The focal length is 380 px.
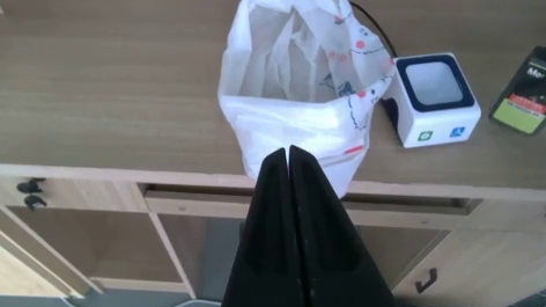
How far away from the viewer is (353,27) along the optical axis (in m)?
0.467

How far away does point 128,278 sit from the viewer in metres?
0.848

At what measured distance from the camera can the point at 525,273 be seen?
0.669 m

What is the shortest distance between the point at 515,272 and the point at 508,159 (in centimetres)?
32.6

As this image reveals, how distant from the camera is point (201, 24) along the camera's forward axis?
575 mm

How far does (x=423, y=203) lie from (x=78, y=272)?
701 mm

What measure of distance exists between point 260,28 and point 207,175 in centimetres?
23.4

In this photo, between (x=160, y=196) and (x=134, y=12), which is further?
(x=134, y=12)

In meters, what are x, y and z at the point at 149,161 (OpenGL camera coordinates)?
(-0.140, -0.009, -0.424)

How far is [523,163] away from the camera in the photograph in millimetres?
447

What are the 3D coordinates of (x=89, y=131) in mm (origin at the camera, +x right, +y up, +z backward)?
(-220, 26, -444)

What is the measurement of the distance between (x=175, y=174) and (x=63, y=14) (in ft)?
1.174

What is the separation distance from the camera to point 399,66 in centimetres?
45.3

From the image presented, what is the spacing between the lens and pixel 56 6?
59.0cm

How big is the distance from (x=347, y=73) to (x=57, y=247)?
0.614 meters

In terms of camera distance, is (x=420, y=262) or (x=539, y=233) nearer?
(x=539, y=233)

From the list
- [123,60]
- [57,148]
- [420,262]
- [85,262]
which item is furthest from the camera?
[85,262]

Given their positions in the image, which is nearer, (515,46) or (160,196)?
(160,196)

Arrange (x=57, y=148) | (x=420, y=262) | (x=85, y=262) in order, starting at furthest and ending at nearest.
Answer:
(x=85, y=262) → (x=420, y=262) → (x=57, y=148)

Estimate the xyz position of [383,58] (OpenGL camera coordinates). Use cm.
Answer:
(12.4, 10.7, -44.5)

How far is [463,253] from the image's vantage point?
1.971ft

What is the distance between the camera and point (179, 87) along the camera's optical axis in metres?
0.494

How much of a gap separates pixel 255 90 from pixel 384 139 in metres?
0.166
